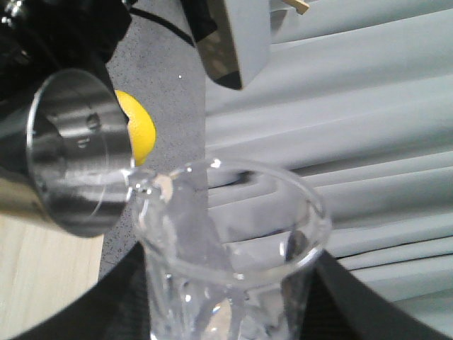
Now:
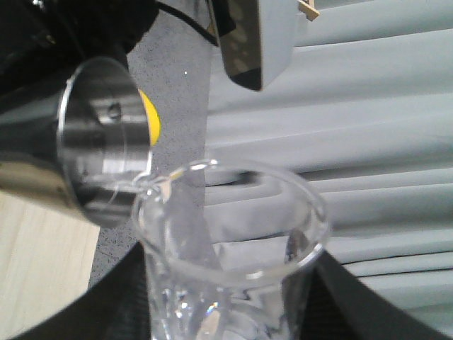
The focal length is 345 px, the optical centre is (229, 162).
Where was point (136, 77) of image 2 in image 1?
[129, 85]
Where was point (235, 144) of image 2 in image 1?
[235, 144]
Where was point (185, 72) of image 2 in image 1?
[180, 76]
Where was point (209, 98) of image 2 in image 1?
[206, 99]
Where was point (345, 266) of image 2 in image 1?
[353, 258]
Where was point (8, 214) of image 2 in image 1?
[8, 232]
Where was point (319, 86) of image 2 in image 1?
[315, 79]
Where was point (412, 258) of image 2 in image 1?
[420, 244]
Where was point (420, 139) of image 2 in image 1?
[420, 124]
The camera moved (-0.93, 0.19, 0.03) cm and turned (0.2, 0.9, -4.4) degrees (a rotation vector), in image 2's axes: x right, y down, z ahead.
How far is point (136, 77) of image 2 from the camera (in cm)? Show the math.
Match in image 1: (129, 85)
Lens distortion: small
Corrected for the turn = (129, 85) rotated by (-0.2, -0.9, 4.4) degrees = (129, 78)
Disparity in x = 129 − 136 = -7 px, too small to triangulate
Depth ≈ 50.8 cm
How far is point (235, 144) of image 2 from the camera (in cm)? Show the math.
Match in image 1: (235, 144)
Lens distortion: small
Corrected for the turn = (235, 144) rotated by (-0.2, -0.9, 4.4) degrees = (231, 146)
Disparity in x = 231 − 235 = -4 px, too small to triangulate
Depth ≈ 76.6 cm
